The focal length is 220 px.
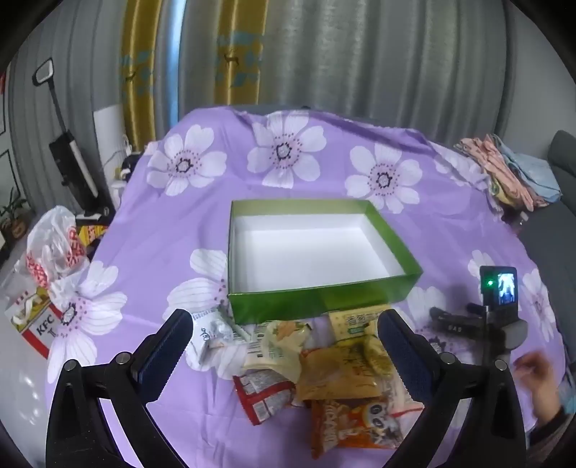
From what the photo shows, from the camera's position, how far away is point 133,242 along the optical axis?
0.359 m

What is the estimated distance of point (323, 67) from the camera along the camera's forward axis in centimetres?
73.7

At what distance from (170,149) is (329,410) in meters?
0.699

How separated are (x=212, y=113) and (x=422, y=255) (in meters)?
0.673

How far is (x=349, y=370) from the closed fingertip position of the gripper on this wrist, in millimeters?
133

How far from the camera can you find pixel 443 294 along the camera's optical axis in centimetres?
33.0

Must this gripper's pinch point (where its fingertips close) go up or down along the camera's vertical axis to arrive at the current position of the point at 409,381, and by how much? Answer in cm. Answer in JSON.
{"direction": "down", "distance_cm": 1.9}

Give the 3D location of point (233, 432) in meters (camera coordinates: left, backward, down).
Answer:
(0.055, -0.166, 0.195)

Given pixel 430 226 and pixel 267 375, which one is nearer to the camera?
pixel 267 375

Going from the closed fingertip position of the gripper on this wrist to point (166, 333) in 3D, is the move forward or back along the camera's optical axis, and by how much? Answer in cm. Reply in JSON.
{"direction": "back", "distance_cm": 5.1}

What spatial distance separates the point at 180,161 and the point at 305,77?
674mm

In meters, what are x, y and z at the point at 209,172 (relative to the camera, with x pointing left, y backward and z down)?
(0.217, -0.579, -0.208)

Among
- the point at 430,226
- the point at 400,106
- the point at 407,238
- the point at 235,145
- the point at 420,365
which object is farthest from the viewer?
the point at 400,106

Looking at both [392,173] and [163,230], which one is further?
[392,173]

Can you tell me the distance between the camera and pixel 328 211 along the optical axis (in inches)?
16.47

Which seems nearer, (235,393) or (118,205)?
(235,393)

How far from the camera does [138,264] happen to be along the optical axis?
32.2 cm

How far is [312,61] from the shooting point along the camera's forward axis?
0.719 metres

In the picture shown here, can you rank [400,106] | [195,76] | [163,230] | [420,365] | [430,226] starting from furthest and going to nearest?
[400,106]
[195,76]
[430,226]
[163,230]
[420,365]

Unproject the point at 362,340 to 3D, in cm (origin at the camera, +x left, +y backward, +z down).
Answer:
(-9.7, -25.1, 11.9)

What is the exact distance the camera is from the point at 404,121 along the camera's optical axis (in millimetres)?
869

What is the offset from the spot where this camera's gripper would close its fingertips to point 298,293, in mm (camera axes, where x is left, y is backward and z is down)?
(-14, -115, 19)

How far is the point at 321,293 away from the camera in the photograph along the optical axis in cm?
25.3

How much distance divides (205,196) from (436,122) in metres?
1.152

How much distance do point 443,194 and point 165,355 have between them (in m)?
0.716

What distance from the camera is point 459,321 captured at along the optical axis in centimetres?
23.0

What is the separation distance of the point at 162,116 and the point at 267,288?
0.980 m
